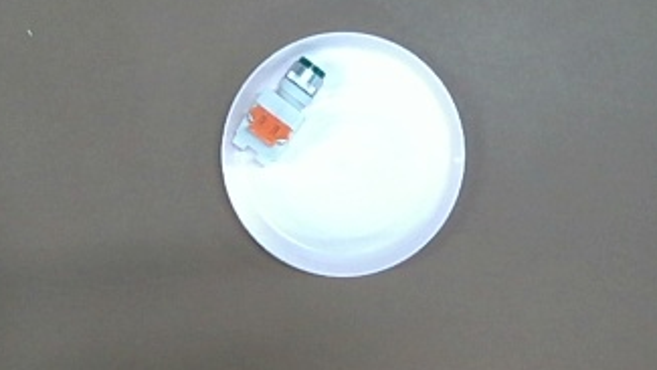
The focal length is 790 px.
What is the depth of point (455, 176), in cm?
59.7
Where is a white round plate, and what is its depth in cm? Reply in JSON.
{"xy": [370, 174], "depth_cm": 60.6}
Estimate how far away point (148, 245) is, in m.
0.619
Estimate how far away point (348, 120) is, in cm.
60.1
